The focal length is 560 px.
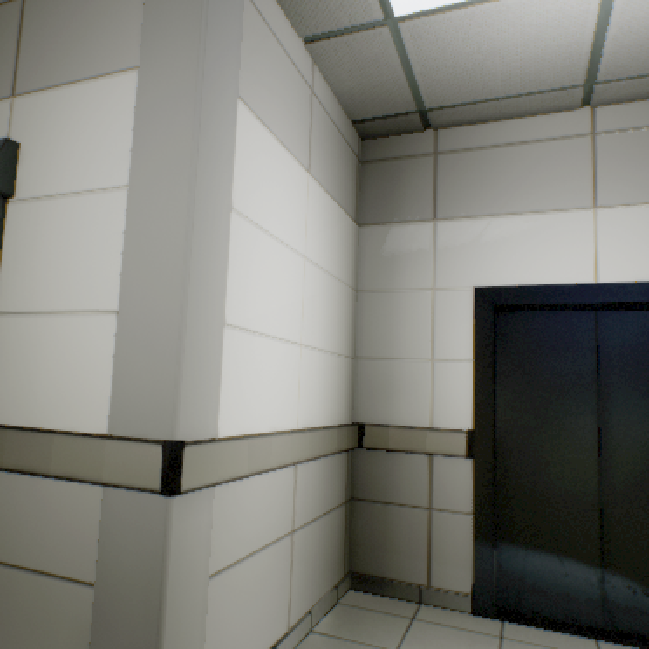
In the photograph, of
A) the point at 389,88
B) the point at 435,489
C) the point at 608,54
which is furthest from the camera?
the point at 435,489

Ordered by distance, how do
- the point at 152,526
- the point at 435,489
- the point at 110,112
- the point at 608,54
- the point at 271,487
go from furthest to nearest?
the point at 435,489
the point at 608,54
the point at 271,487
the point at 110,112
the point at 152,526

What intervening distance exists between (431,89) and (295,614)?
323cm

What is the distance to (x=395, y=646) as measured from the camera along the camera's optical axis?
309cm

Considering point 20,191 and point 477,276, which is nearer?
point 20,191

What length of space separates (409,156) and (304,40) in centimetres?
134

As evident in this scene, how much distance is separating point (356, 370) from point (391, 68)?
2.01 metres

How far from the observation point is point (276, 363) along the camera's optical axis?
2.79m

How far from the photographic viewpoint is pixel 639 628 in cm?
351

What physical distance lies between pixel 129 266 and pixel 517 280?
271cm

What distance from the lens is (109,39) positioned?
2266 millimetres

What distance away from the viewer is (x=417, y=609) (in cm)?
366

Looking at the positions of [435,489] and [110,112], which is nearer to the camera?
[110,112]

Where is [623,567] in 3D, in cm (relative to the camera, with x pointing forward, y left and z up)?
(357, -177, -147)

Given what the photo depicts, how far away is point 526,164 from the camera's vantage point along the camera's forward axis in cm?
395

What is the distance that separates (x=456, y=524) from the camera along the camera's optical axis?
3784 mm

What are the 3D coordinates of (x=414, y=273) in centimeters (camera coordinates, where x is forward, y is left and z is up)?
(409, -62, 37)

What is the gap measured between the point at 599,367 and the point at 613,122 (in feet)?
5.18

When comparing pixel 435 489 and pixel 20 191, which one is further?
pixel 435 489

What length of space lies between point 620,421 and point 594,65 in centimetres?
214

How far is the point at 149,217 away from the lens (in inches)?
80.6

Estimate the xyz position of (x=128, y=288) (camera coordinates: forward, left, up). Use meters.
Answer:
(2.04, 0.75, 0.13)

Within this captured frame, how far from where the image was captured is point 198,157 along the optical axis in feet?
6.67
